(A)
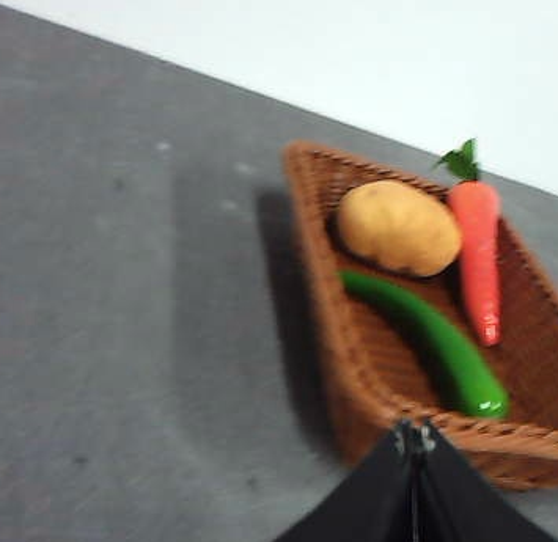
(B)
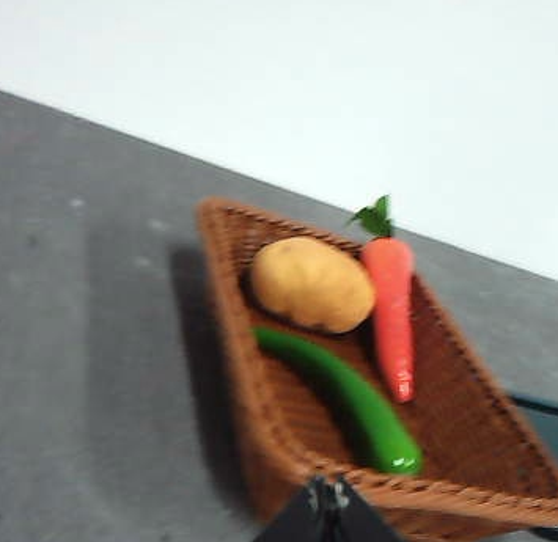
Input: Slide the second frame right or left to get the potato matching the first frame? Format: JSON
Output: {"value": "right"}
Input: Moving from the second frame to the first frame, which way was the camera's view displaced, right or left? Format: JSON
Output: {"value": "left"}
